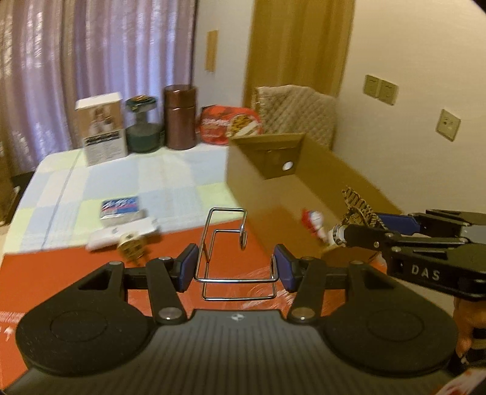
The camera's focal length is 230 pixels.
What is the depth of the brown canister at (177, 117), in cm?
69.0
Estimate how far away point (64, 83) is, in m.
0.988
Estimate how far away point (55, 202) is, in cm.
43.1
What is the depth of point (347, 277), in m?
0.086
